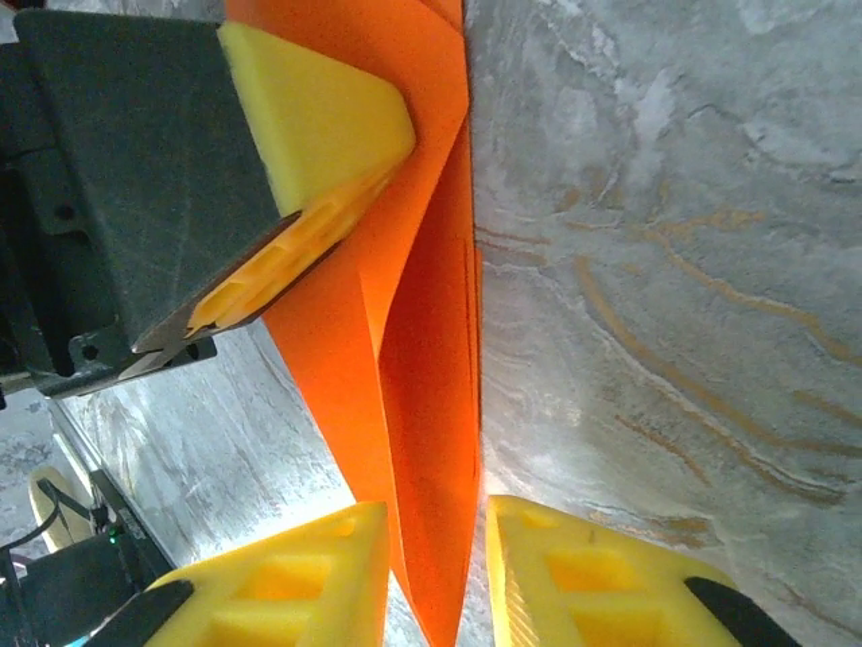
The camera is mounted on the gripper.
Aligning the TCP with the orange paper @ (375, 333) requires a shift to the left.
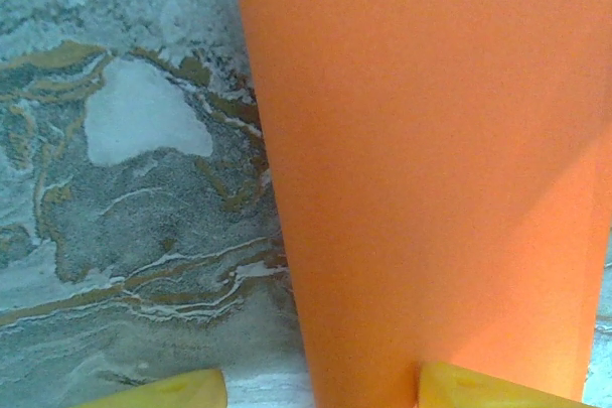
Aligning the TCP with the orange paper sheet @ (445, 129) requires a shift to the right.
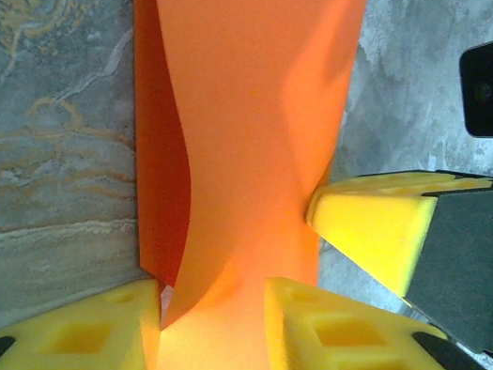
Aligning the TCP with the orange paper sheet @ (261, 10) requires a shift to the right.
